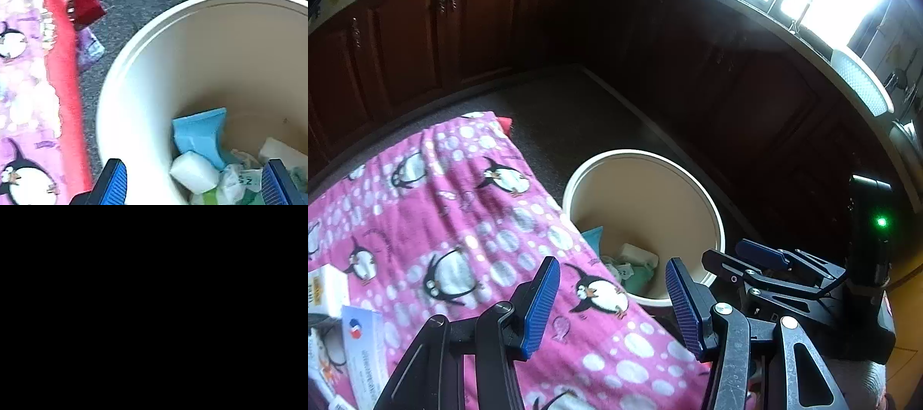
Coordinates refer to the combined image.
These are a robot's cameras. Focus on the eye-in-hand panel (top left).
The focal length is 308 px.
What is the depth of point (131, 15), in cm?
102.7
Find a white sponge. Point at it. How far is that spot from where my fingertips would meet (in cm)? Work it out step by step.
Where the fingertips would meet: pixel (192, 174), depth ≈ 12.9 cm
White sponge: pixel (195, 174), depth ≈ 42.4 cm
Forward = object depth − fingertip depth = 42.4 − 12.9 = 29.5 cm
Right of the fingertips ≈ 0.6 cm
Down from the fingertips ≈ 8.2 cm
Total distance = √(forward² + right² + down²) = √(29.5² + 0.6² + 8.2²) = 30.6 cm
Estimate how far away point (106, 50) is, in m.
0.970
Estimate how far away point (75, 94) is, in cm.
25.7
